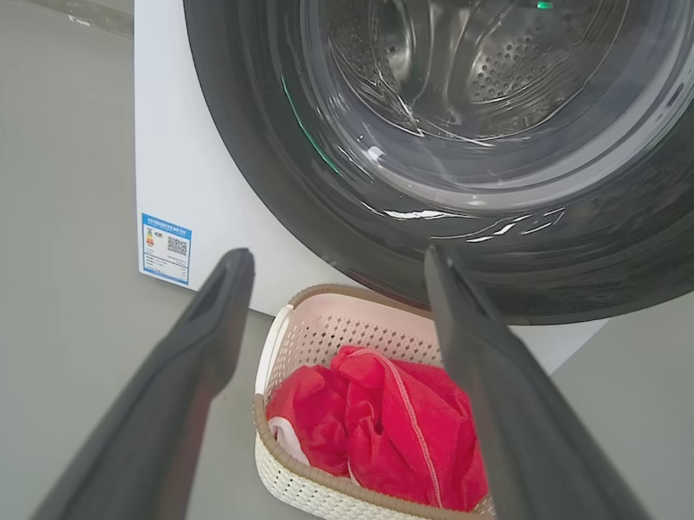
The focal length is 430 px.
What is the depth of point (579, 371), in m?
0.77
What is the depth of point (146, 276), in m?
0.63
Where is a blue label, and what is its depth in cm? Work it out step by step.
Location: (167, 249)
Edge pixels: (141, 248), (190, 251)
Size in pixels = √((190 − 141)² + (251 − 248)²) = 49 px
True size ≈ 7.2 cm
Distance = focal length × true size ÷ size in pixels = 430 × 7.2 ÷ 49 = 63.2 cm
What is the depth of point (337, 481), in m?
0.41
